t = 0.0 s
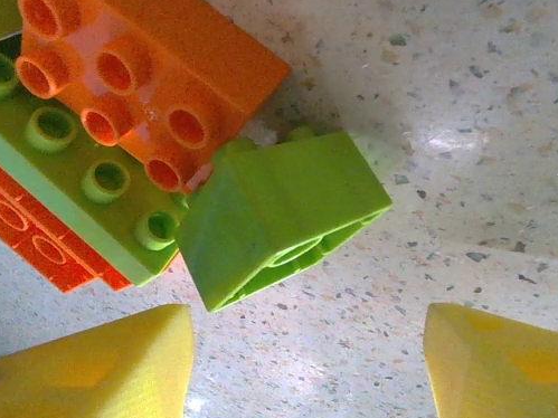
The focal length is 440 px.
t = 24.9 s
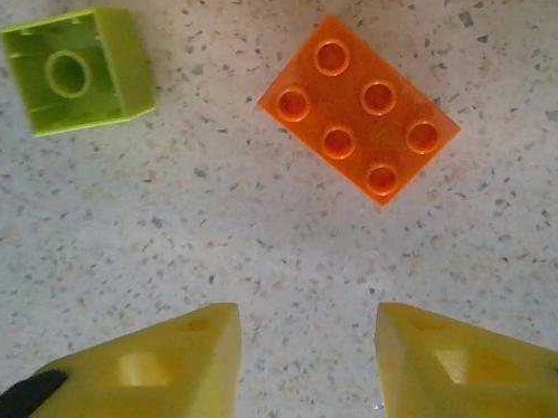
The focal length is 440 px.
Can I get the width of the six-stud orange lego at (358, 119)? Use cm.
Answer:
3.1 cm
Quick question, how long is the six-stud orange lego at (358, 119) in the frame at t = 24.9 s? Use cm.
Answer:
4.7 cm
